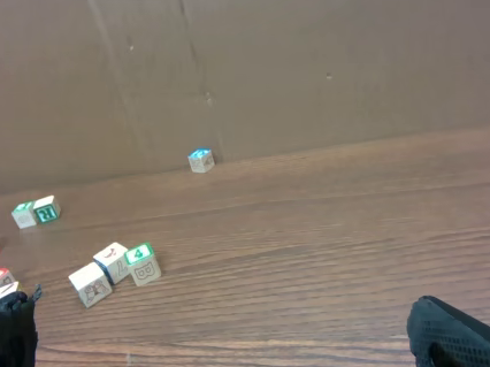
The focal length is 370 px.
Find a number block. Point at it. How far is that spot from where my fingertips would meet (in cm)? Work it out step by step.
Where the fingertips would meet: at (230, 313), depth ≈ 9.5 cm
Number block: at (140, 260), depth ≈ 39.5 cm
Forward = object depth - fingertip depth = 39.5 - 9.5 = 30.0 cm
Right of the fingertips ≈ -9.6 cm
Down from the fingertips ≈ 5.4 cm
Total distance = √(forward² + right² + down²) = √(30.0² + (-9.6)² + 5.4²) = 32.0 cm
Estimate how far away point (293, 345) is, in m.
0.294
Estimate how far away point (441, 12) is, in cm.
49.4
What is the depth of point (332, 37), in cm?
53.3
